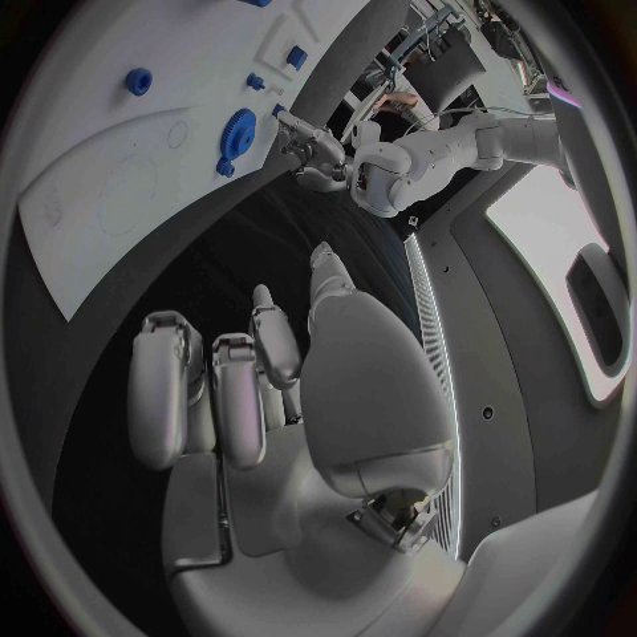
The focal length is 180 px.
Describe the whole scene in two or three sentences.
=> A fisheye view looks past a large grey robot hand in the foreground. Beyond it, another grey robot arm and hand reaches toward a white surface holding several small blue parts, including one with teeth like a gear. Dark material lies below, and there are grey panels and a bright light strip on the right, with equipment and cables in the background.
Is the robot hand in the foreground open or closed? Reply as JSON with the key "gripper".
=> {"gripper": "open"}
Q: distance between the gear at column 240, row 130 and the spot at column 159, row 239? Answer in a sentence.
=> The gear at column 240, row 130 and the spot at column 159, row 239 are 0.151 meters apart.
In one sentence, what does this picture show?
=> Two grey robot hands are seen through a wide fisheye lens, with one near the camera and the other reaching toward blue plastic parts on a white surface.
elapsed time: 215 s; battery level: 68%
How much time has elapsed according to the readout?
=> 215 s
